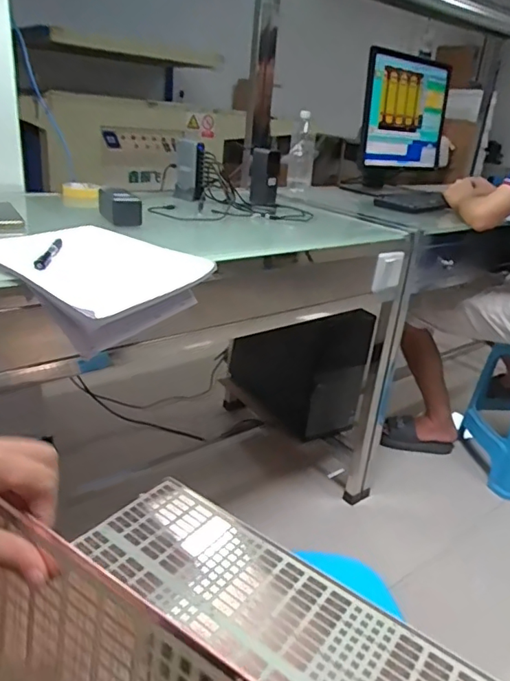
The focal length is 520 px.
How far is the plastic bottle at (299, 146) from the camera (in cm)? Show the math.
Edges: (304, 109), (295, 193)
True span ≈ 25.2 cm
Apparent span = √((304 − 295)² + (193 − 109)²) = 84 px
Distance from the camera = focal length × true span / apparent span = 520 × 25.2 / 84 = 156.0 cm
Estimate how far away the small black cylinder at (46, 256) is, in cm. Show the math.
Edges: (62, 240), (34, 268)
True span ≈ 5.2 cm
Apparent span = √((62 − 34)² + (268 − 240)²) = 40 px
Distance from the camera = focal length × true span / apparent span = 520 × 5.2 / 40 = 67.6 cm
